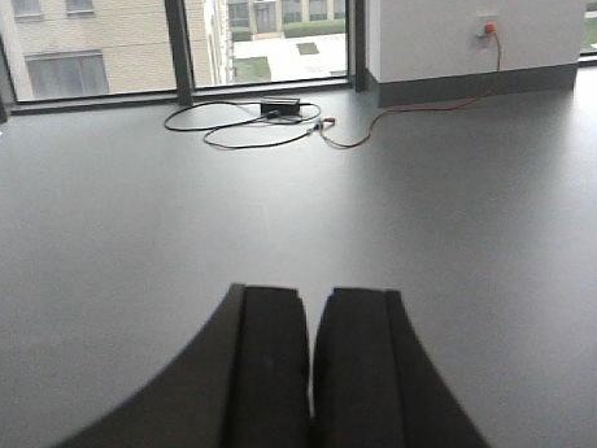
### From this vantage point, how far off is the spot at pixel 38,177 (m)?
approximately 2.403 meters

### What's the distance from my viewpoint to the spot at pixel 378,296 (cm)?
approximately 13.8 centimeters

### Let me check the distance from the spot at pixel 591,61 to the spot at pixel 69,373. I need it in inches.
approximately 110.2 inches

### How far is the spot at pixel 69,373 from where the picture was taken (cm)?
approximately 144.7 centimeters

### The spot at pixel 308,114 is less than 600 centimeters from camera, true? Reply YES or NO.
YES

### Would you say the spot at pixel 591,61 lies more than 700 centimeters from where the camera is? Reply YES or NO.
NO

